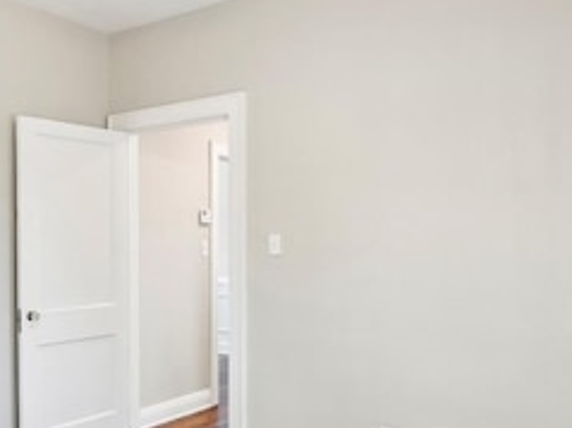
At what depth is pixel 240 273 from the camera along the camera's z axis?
3.57 meters

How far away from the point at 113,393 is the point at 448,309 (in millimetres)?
2119

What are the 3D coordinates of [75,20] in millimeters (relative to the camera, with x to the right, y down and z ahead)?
(-1341, -1211, 3874)

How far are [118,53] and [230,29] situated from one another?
90 cm

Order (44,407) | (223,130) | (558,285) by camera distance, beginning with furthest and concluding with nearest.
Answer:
1. (223,130)
2. (44,407)
3. (558,285)

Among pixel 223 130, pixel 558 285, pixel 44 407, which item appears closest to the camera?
pixel 558 285

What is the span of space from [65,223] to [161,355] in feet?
4.50

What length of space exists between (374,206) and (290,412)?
3.87 feet

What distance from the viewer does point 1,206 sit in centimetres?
336

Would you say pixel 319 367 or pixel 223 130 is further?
pixel 223 130

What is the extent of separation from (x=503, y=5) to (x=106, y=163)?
230 cm

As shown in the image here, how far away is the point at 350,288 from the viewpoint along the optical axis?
3305mm

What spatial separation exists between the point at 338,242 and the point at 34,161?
1.75 metres

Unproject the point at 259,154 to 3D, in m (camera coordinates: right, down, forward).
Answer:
(-0.18, -0.32, 3.57)

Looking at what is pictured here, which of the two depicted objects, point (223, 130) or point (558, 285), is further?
point (223, 130)

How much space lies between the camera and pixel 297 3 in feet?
11.5

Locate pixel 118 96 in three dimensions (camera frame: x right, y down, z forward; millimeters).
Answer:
(-1137, -774, 4126)

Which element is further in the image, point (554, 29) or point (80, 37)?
point (80, 37)

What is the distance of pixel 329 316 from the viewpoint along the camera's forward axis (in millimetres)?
3349

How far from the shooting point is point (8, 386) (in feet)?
10.9

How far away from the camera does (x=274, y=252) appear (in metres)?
3.51

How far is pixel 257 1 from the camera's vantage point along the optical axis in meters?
3.63

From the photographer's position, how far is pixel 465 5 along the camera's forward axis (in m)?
3.14
